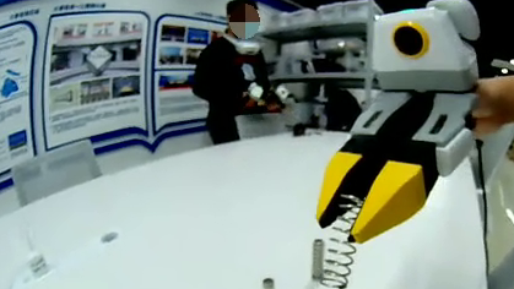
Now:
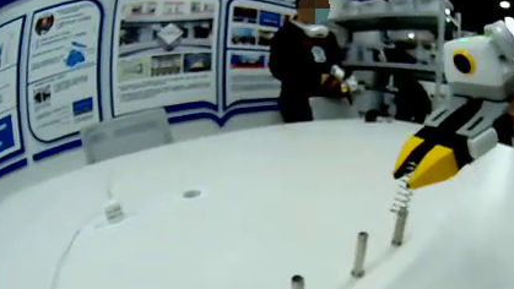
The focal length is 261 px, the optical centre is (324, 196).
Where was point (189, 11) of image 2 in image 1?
[118, 32]
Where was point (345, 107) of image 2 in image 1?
[273, 122]
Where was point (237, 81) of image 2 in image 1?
[166, 103]
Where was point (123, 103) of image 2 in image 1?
[55, 134]
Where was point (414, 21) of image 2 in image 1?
[343, 29]
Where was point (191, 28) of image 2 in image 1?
[120, 50]
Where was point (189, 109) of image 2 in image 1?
[120, 136]
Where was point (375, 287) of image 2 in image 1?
out of view
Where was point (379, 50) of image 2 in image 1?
[307, 62]
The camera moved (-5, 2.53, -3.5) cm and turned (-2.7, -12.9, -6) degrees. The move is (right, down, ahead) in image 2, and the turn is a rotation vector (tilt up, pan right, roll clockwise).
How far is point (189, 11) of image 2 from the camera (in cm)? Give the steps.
In image 1: (118, 32)
Lens distortion: too large to triangulate
Depth by eye ≈ 152.5 cm
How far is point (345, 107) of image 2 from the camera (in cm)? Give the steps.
In image 1: (273, 122)
Lens distortion: small
With the camera's turn undone = (273, 122) rotated by (2.7, 12.9, 6) degrees = (341, 108)
Disparity in x = 341 - 345 = -4 px, too small to triangulate
Depth by eye ≈ 167.4 cm
